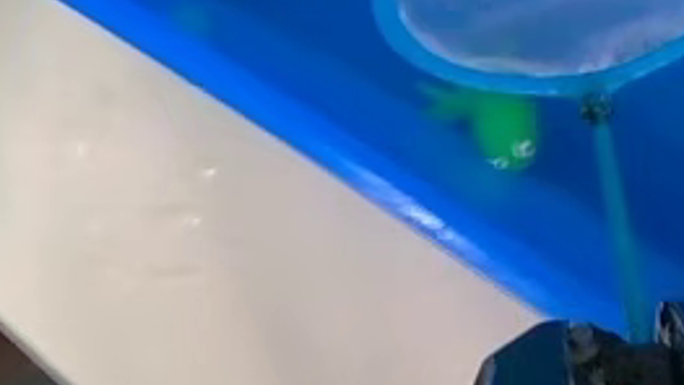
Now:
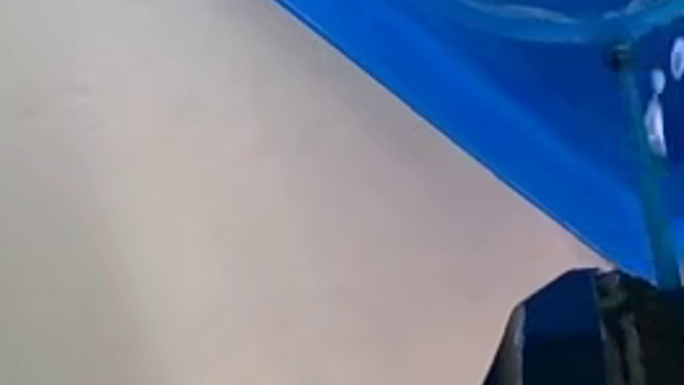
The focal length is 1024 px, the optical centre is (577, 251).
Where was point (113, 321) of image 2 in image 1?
out of view
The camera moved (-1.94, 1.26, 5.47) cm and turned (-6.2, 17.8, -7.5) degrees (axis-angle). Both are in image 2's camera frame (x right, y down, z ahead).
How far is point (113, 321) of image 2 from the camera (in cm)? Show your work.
Match in image 1: out of view, so can't triangulate
Depth ≈ 23.0 cm
